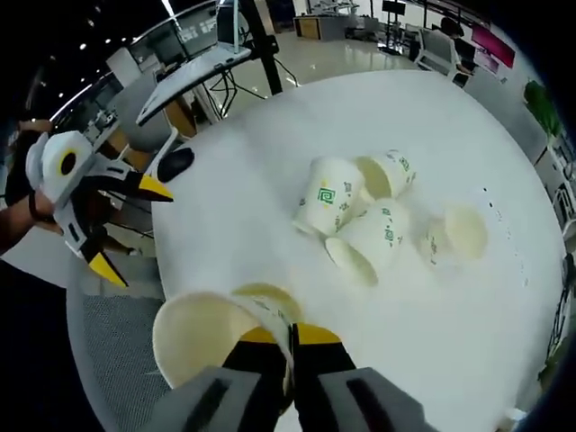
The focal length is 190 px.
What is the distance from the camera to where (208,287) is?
243 mm

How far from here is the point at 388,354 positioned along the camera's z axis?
0.568 feet

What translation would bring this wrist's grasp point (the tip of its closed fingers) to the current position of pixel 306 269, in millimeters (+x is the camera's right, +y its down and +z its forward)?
(10, -9, 103)

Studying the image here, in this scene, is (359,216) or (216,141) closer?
(359,216)

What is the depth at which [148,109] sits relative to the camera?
240mm

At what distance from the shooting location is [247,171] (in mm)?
305

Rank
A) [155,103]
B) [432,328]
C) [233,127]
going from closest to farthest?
1. [432,328]
2. [155,103]
3. [233,127]

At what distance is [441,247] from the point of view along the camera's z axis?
0.151 meters

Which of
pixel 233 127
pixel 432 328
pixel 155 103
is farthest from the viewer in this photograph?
pixel 233 127

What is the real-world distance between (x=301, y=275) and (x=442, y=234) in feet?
0.561

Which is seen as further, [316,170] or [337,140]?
[337,140]

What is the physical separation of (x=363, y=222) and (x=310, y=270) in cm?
8.9

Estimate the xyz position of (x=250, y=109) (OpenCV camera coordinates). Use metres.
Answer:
(-0.093, -0.298, 0.384)

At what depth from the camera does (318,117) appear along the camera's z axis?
33.2cm

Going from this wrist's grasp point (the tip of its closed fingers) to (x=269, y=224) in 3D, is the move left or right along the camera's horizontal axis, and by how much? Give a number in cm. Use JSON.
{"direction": "left", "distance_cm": 3.8}

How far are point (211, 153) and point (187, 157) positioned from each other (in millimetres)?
54

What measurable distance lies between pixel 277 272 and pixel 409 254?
176 millimetres

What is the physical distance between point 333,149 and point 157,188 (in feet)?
0.887

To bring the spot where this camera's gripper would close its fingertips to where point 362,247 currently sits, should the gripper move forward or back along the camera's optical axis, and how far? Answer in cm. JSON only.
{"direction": "forward", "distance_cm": 3.9}

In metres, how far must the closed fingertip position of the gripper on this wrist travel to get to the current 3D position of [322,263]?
0.108

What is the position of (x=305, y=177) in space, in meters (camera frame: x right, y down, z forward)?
(0.025, -0.082, 0.280)

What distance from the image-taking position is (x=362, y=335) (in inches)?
7.46

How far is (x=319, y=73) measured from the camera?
1.765m

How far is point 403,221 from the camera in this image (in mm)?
180

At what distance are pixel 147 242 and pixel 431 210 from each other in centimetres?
167.2

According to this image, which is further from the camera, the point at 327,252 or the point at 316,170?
the point at 327,252

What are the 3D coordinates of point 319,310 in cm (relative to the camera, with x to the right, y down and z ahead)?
(3.6, 9.4, 21.0)
